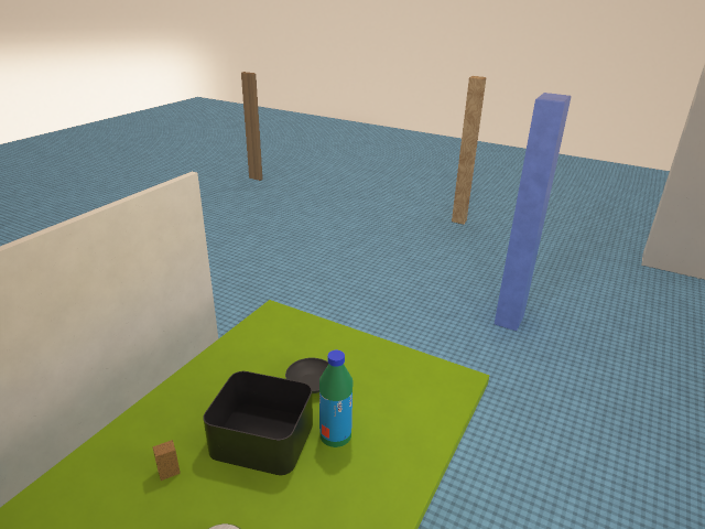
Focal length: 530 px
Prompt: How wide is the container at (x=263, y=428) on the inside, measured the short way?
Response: Around 15 cm.

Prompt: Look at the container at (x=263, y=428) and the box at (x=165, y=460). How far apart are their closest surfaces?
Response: Around 6 cm.

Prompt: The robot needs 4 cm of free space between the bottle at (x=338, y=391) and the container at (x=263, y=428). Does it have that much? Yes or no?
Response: No.

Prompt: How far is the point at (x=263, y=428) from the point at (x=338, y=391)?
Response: Around 21 cm.

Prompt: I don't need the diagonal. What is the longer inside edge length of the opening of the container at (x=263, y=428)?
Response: Around 17 cm.

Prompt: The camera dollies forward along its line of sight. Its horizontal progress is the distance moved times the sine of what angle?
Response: Around 61°.

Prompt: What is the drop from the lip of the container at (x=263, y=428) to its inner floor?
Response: Around 9 cm.

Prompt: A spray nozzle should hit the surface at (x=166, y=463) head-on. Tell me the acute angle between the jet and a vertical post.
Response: Around 90°.

